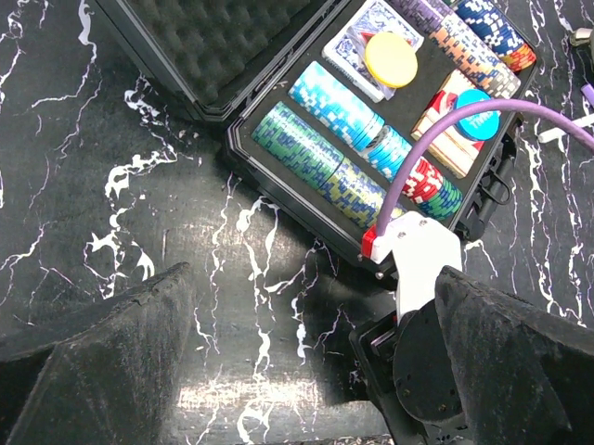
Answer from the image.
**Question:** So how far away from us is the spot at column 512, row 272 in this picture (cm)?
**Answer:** About 43.9 centimetres.

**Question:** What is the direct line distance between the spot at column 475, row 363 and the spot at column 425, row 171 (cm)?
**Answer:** About 25.7 centimetres.

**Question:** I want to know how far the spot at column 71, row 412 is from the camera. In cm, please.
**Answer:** About 7.8 centimetres.

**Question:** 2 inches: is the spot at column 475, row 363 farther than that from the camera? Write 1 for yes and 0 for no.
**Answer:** 1

